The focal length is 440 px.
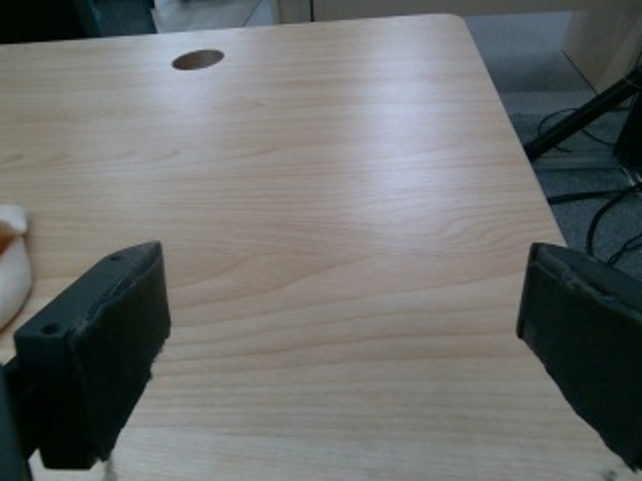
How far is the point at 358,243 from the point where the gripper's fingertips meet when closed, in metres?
0.100

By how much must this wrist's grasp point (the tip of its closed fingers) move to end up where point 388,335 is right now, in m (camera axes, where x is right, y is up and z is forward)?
(0.021, -0.031, 0.060)

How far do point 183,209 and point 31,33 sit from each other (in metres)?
1.385

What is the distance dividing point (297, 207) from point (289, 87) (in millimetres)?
153

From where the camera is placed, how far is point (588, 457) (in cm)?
13.6

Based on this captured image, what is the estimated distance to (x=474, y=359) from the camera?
0.534 ft

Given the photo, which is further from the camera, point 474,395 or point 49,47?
point 49,47

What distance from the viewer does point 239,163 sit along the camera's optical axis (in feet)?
0.891

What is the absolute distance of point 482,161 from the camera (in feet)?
0.829

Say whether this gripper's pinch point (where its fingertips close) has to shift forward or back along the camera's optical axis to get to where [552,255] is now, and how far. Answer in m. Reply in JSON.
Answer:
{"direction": "back", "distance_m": 0.027}

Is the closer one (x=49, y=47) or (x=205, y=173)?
(x=205, y=173)

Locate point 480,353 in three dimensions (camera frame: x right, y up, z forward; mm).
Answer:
(59, -42, 164)

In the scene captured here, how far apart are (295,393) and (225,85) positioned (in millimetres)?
283

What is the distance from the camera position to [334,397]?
156 millimetres

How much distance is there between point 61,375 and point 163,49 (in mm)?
451

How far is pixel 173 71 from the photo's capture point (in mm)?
394

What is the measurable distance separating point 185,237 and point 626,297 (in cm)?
19.5

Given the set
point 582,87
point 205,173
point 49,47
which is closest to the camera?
point 205,173

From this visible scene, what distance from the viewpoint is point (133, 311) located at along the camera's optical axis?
0.078m

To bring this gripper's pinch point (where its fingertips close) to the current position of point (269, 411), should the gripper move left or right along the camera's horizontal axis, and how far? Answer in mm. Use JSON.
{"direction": "left", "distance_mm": 24}

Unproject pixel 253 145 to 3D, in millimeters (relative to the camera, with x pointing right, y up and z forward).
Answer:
(-44, 63, 286)

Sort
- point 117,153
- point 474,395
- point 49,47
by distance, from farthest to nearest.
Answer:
point 49,47
point 117,153
point 474,395

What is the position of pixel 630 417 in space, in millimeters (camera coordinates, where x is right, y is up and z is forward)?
(46, -26, 66)

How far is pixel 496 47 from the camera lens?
6.581ft

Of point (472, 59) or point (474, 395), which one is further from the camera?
point (472, 59)

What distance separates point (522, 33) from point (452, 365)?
7.800 ft

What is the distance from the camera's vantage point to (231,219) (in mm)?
232
